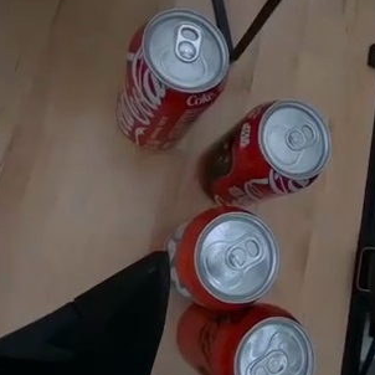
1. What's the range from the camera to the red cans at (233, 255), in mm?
Approximately 237 mm
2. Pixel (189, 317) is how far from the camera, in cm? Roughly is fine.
Approximately 32 cm
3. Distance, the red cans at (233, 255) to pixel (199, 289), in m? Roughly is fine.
Approximately 0.03 m
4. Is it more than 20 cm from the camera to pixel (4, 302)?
Yes
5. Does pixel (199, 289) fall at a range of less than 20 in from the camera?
Yes
